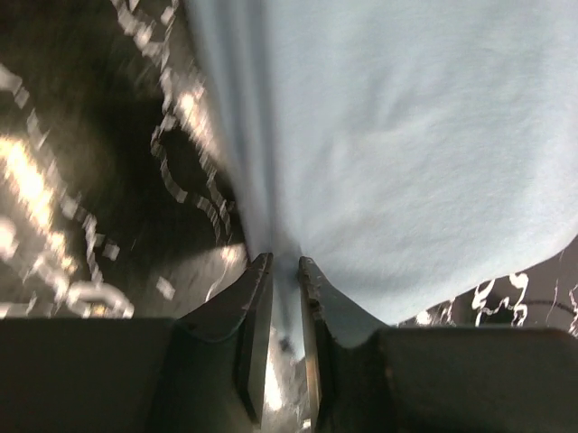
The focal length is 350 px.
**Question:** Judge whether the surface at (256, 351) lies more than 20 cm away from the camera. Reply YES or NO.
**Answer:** NO.

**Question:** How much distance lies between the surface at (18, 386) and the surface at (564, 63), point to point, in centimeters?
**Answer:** 26.7 cm.

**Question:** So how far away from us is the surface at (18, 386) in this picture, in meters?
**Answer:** 0.030 m.

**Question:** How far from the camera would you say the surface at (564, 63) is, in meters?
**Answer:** 0.199 m.

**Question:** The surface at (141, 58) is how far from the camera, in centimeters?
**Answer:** 11.6 cm.

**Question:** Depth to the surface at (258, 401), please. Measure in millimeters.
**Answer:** 91 mm.

